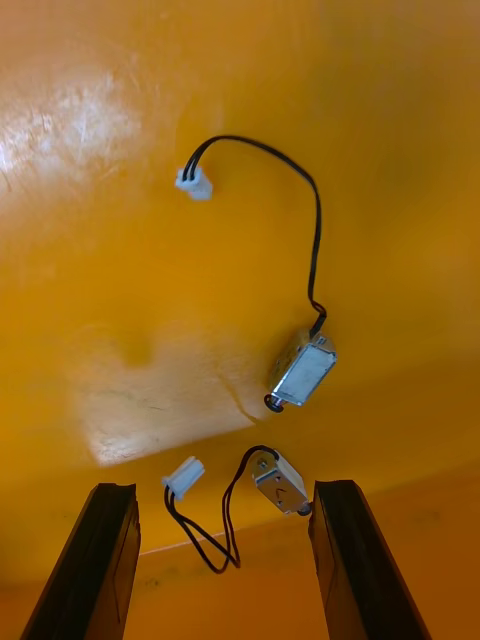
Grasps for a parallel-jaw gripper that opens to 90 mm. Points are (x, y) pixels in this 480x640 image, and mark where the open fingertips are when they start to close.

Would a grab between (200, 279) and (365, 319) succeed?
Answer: No

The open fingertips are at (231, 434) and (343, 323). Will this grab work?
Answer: No

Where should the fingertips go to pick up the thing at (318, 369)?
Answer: [[244, 349], [340, 388]]

